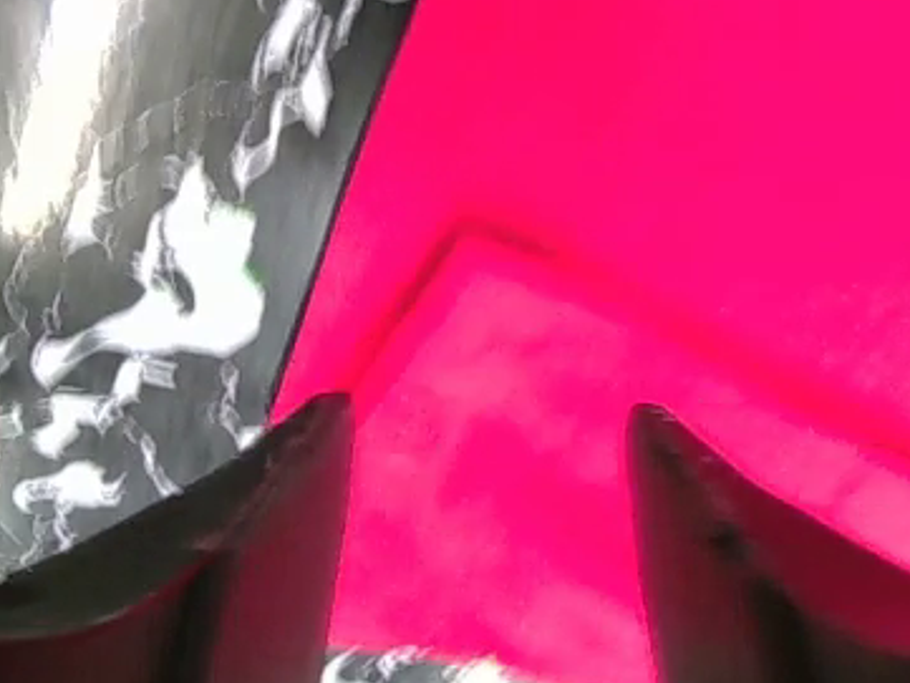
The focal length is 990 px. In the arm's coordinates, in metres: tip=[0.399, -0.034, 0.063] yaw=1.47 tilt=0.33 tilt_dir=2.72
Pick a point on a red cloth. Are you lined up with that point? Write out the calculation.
Red cloth: pixel (840, 112)
Going straight down, the gripper lands at: (463, 260)
Gap right in the picture ~ 0.069 m
Gap up in the picture ~ 0.029 m
Picture right, in the arm's axes = (cos(yaw), sin(yaw)) = (cos(1.47), sin(1.47)) = (0.101, 0.995)
Picture up, in the arm's axes = (-sin(yaw), cos(yaw)) = (-0.995, 0.101)
Move = gap right * picture right + gap up * picture up = 0.069 * (0.101, 0.995) + 0.029 * (-0.995, 0.101) = (-0.022, 0.072) m
Goal = tip + move = (0.399, -0.034) + (-0.022, 0.072) = (0.377, 0.038) m
Distance to move = sqrt((-0.022)**2 + 0.072**2) = 0.075 m
Lined up (within 0.02 m)? 0.075 >= 0.02, so no
